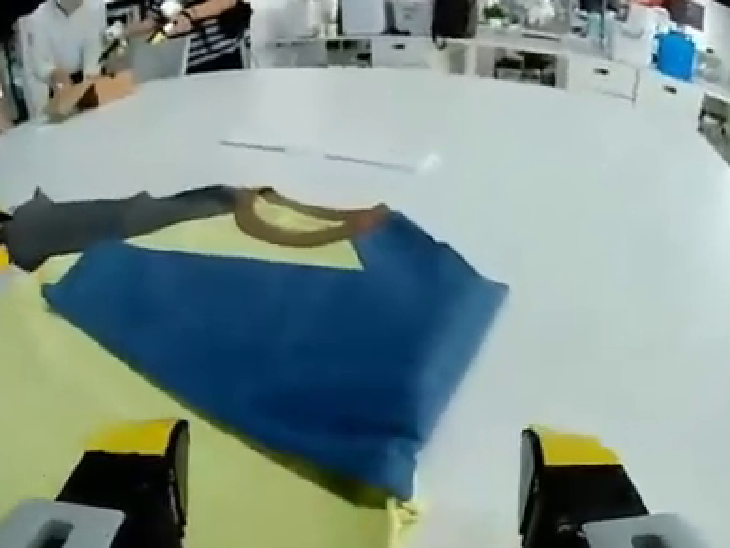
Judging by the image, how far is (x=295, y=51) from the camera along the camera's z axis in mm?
2476

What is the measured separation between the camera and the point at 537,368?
0.187 metres

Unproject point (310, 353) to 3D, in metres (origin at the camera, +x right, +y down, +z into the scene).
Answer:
(-0.027, 0.041, 0.199)

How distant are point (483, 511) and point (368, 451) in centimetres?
5.3

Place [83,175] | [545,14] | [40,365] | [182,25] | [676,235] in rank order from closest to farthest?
1. [40,365]
2. [676,235]
3. [83,175]
4. [182,25]
5. [545,14]

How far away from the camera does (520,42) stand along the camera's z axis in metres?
1.889

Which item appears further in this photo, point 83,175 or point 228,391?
point 83,175

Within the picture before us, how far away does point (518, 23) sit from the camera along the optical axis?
403.7cm

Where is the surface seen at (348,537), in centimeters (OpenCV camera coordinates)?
(-0.5, 10.1, 12.7)

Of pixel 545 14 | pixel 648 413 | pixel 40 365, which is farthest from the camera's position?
pixel 545 14

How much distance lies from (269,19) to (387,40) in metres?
0.976

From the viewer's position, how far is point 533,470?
89 millimetres

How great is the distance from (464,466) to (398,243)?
163mm

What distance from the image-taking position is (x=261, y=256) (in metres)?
0.272

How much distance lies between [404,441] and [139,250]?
250mm

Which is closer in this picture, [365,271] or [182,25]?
[365,271]

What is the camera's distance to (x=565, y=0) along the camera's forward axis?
151.81 inches

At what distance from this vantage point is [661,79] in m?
1.446

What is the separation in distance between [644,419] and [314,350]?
0.571 feet

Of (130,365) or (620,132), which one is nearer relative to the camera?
(130,365)

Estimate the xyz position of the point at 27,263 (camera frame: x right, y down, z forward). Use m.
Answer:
(-0.323, -0.002, 0.280)

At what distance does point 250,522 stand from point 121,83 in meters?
1.418

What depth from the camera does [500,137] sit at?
1.499 ft
